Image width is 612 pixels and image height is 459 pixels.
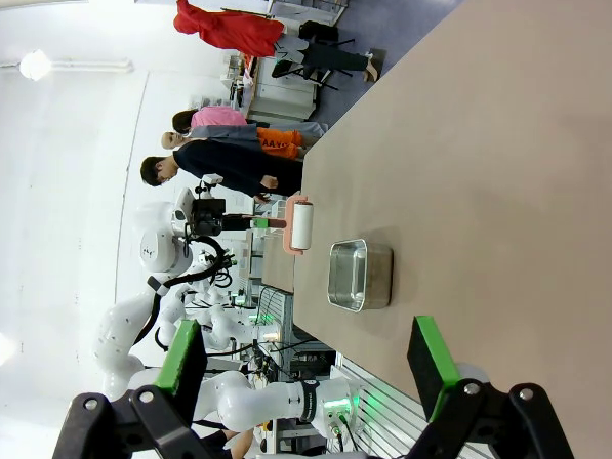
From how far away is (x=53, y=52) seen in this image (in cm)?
426.0

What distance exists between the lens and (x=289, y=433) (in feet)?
6.660

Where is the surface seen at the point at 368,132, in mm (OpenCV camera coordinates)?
(136, -211, 786)

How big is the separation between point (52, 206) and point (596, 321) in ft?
18.267

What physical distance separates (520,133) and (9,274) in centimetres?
576.8

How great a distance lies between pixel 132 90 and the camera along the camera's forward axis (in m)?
4.843

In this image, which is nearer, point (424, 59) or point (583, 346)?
point (583, 346)

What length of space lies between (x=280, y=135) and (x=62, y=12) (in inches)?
143.28

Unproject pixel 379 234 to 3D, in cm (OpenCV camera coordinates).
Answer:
(13.8, 0.9, 69.1)

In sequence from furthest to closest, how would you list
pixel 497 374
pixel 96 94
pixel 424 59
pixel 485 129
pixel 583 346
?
pixel 96 94, pixel 424 59, pixel 485 129, pixel 497 374, pixel 583 346

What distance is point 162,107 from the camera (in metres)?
4.958

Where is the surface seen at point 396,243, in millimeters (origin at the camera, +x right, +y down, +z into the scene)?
(154, 24, 626)

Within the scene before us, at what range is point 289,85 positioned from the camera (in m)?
4.720

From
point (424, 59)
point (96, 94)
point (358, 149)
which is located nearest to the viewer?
point (424, 59)

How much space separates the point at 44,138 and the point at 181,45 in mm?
2415

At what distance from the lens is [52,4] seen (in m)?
3.437

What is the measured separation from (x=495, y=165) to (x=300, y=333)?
1.904 meters

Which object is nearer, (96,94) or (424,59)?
(424,59)

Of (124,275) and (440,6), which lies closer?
(440,6)

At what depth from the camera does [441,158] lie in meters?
0.517

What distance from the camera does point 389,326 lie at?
0.618 metres

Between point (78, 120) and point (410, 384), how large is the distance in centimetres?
561.4

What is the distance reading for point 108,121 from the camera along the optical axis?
469.1cm
